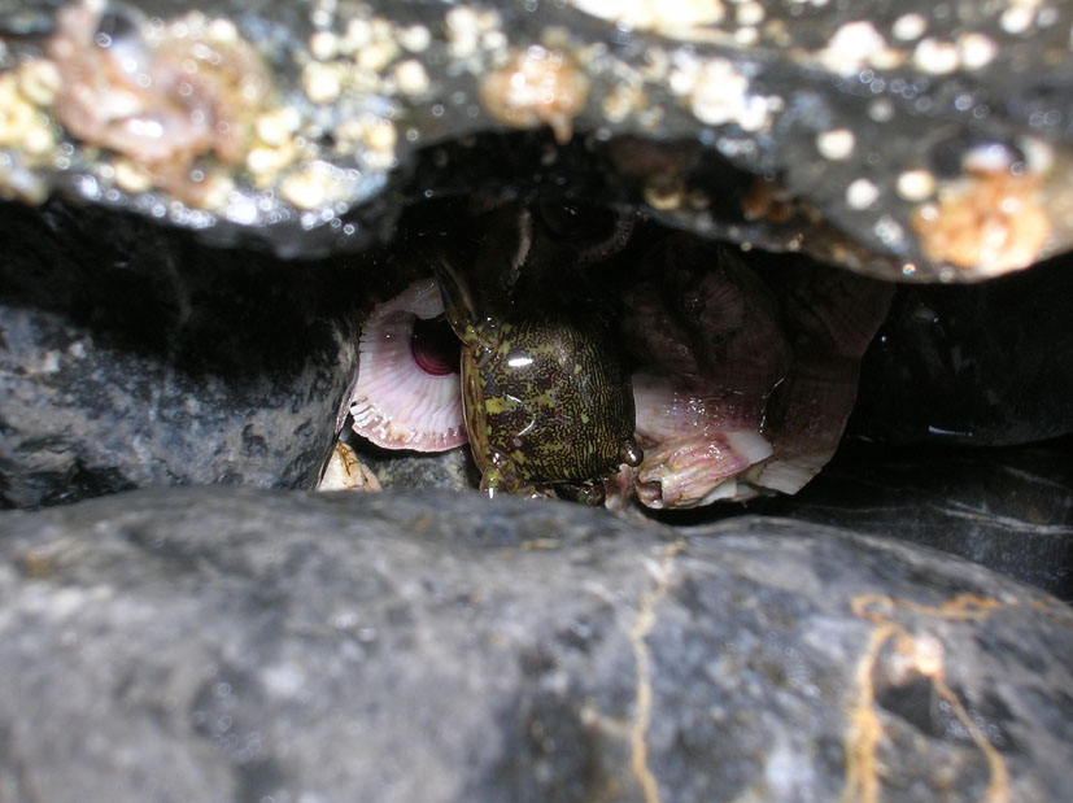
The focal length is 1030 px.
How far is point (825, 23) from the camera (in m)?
0.102
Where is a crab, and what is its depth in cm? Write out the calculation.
Pixel: (540, 396)
Opposite edges: (444, 261), (602, 500)
Size in pixels = sqrt((602 - 444)^2 + (500 - 261)^2) = 287 px
Real size: about 4.8 cm
Distance = focal length * real size / size in pixels = 1030 * 4.8 / 287 = 17.2 cm
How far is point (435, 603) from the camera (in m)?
0.103
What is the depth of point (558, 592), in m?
0.106
